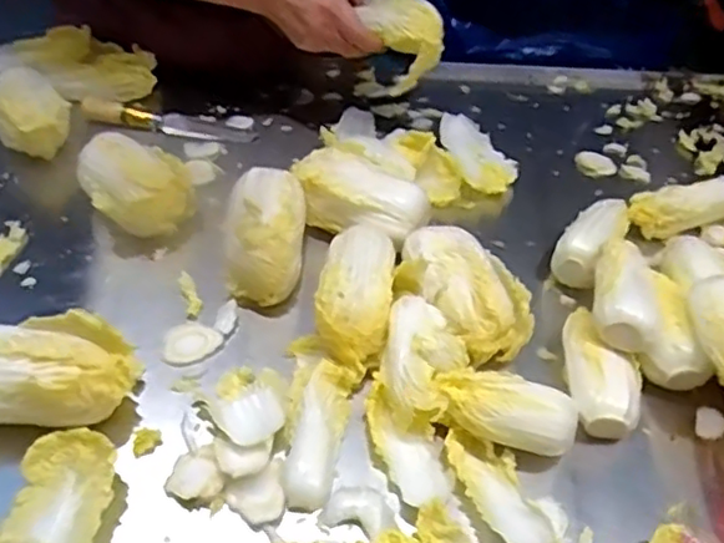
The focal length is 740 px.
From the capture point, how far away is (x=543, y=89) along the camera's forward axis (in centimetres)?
98.6

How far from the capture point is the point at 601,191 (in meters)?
0.829

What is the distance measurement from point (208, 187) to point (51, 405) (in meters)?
0.330

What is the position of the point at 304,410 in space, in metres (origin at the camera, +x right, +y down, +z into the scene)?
(-0.044, 0.107, 0.569)

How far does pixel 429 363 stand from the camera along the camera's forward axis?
58.4 centimetres

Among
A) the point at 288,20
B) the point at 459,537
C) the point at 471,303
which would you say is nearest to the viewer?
the point at 459,537

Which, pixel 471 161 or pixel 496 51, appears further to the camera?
pixel 496 51

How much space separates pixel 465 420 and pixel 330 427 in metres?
0.103

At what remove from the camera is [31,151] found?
0.818m

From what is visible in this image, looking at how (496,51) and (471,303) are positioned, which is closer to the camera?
(471,303)

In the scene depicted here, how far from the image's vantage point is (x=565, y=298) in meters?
0.696

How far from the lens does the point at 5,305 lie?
0.676m

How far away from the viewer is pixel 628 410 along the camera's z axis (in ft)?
1.858

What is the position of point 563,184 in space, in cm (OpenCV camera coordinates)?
(22.8, -9.8, 83.6)

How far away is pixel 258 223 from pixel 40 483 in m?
0.264

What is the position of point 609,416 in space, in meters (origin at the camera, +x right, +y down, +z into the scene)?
(0.190, 0.111, 0.566)

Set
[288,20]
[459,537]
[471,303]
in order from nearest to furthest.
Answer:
[459,537] → [471,303] → [288,20]

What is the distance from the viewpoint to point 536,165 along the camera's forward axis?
85.8cm

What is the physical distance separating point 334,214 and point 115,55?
15.12 inches

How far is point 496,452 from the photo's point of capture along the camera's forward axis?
0.560 meters

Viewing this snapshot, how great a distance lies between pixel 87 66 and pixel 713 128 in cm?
78.3

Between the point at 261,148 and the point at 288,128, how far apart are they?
49 millimetres
